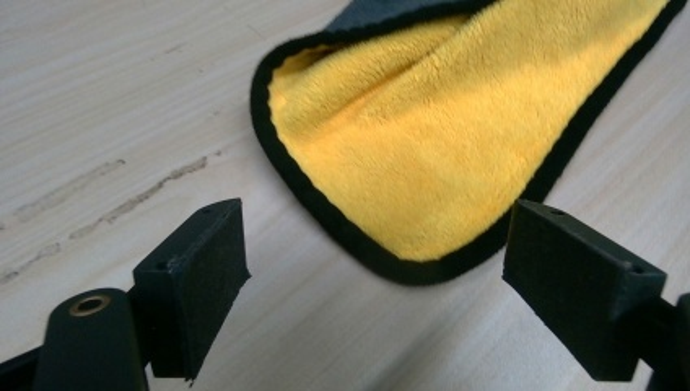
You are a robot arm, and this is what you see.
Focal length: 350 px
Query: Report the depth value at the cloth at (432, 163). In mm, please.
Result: 163 millimeters
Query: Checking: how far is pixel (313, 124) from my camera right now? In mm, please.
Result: 173 millimeters
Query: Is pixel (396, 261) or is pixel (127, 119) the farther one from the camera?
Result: pixel (127, 119)
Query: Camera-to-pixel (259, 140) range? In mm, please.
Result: 163 millimeters
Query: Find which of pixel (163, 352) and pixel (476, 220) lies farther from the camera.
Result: pixel (476, 220)
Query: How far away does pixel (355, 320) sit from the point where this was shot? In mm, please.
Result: 128 millimeters
